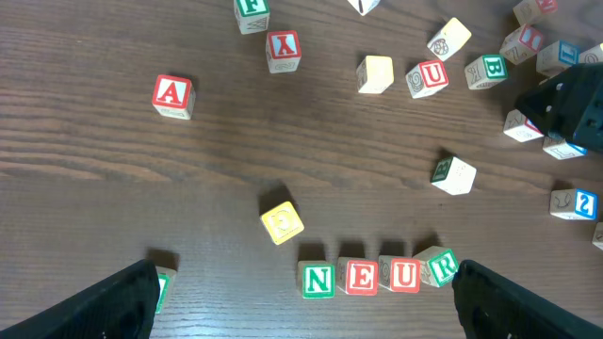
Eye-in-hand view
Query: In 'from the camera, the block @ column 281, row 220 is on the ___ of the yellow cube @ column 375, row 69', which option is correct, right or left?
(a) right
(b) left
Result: (b)
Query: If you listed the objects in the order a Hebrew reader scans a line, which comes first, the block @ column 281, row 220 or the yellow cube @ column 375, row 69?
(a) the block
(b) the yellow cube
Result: (b)
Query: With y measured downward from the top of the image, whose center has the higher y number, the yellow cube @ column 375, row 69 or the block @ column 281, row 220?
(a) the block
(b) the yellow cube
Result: (a)
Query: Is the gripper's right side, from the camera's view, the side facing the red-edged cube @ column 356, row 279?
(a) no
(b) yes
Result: (b)
